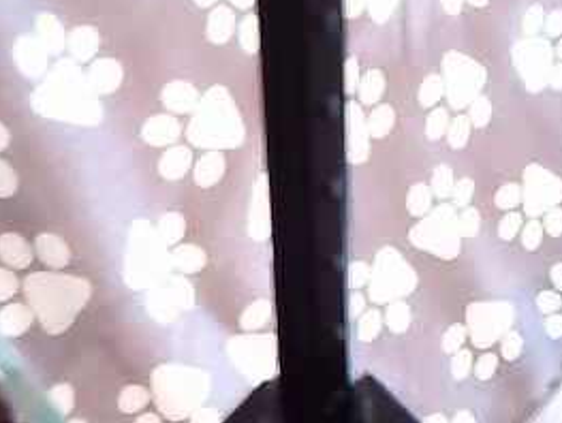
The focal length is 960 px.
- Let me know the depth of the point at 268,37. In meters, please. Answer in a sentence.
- The camera is separated from the point at 268,37 by 0.101 m.
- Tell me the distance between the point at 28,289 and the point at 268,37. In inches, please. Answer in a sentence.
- From the point at 28,289 to the point at 268,37 it is 7.5 in.
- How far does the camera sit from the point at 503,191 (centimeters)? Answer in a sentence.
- Along the camera's viewing axis, the point at 503,191 is 34.8 cm out.
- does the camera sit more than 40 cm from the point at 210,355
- No
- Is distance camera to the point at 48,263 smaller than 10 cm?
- No
